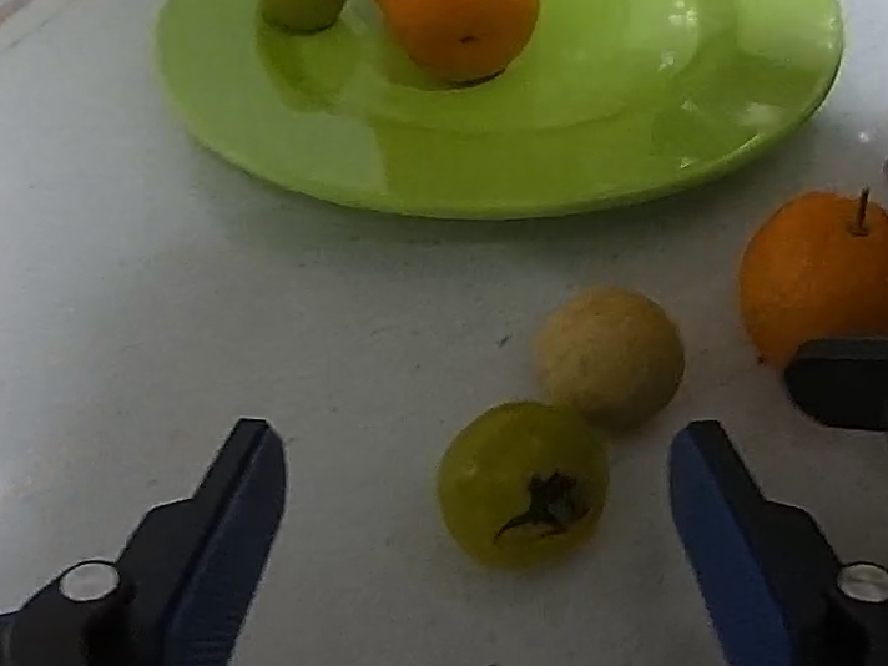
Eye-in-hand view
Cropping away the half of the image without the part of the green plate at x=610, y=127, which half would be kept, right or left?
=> right
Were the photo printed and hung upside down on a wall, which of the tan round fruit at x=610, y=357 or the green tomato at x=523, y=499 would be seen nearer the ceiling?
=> the green tomato
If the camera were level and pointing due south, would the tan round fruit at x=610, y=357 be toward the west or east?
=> west
